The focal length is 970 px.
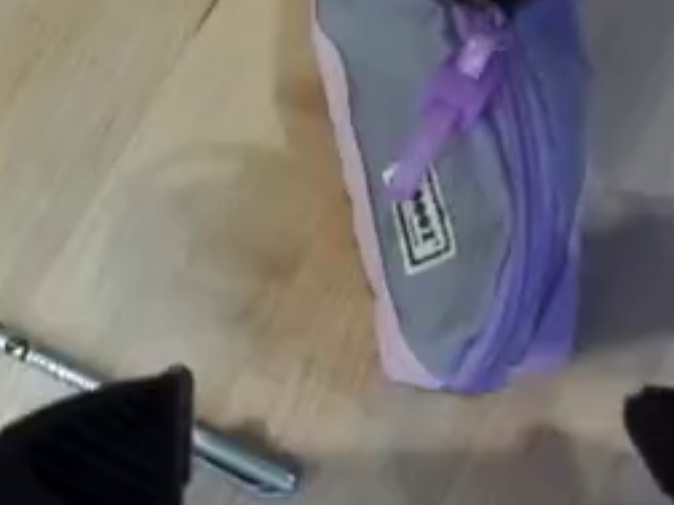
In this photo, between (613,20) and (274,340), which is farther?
(613,20)

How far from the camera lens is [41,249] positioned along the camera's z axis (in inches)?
15.71

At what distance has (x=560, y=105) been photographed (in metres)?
0.324

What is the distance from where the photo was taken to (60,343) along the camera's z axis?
0.387 m

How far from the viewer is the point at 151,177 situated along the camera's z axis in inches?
16.02

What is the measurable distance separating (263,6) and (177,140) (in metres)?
0.070

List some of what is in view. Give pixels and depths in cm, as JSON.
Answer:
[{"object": "lavender pouch", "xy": [456, 156], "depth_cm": 32.2}]

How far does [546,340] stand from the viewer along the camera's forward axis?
356 millimetres

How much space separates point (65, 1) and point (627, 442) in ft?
0.975

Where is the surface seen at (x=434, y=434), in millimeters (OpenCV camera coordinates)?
(36, 69, 373)

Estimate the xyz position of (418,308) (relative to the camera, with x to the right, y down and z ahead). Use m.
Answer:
(0.027, 0.019, 0.333)

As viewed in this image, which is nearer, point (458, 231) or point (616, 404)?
point (458, 231)

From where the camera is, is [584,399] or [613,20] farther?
[613,20]

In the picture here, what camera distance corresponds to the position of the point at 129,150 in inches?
16.17

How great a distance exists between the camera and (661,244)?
0.393 metres

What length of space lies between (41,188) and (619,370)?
242mm

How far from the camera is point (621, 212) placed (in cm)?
39.7

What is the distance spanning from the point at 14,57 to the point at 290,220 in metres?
0.147
